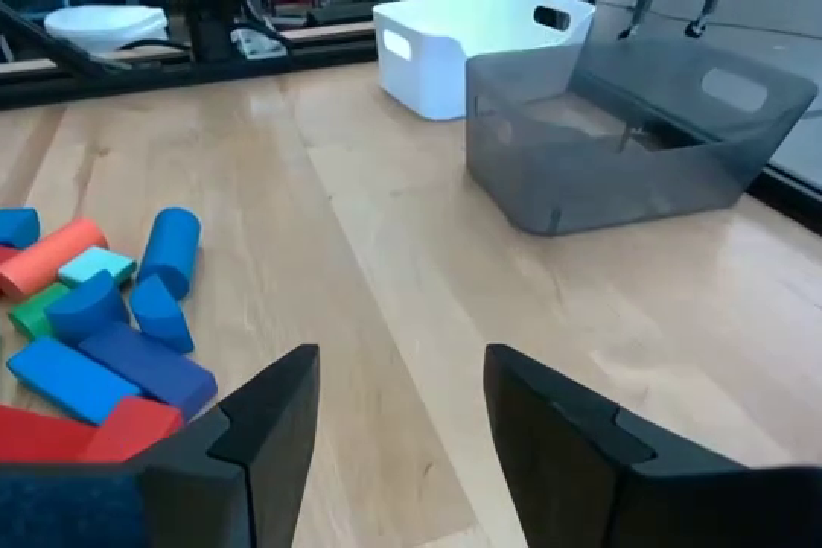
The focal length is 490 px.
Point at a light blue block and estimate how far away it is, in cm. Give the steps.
Pixel: (99, 259)
Opposite edges: (62, 267), (134, 264)
Size in the image = √((134 − 62)² + (267 − 264)²) = 72 px
Actual size ≈ 4.5 cm
Distance = focal length × actual size ÷ size in the image = 490 × 4.5 ÷ 72 = 30.6 cm
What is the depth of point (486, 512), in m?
0.20
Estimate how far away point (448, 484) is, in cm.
21.1
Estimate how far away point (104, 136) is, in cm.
48.9
